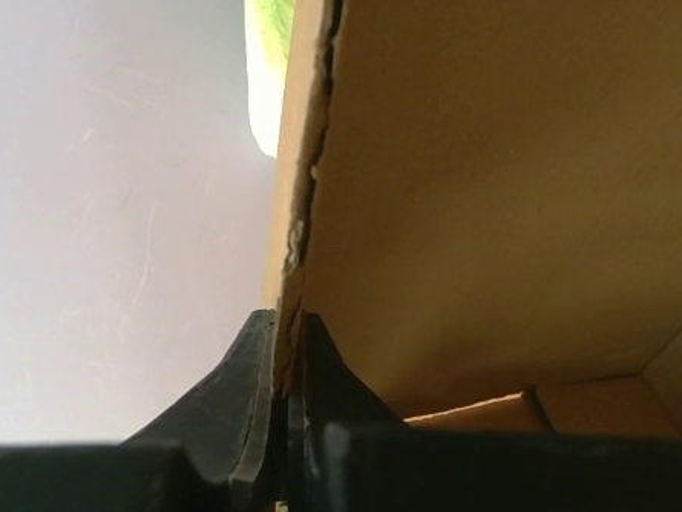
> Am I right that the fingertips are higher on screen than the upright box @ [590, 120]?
no
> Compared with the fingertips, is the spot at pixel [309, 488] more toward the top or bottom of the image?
bottom
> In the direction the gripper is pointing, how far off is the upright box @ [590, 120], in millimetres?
50 mm
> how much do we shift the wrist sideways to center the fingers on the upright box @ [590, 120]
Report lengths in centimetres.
right 8.3 cm
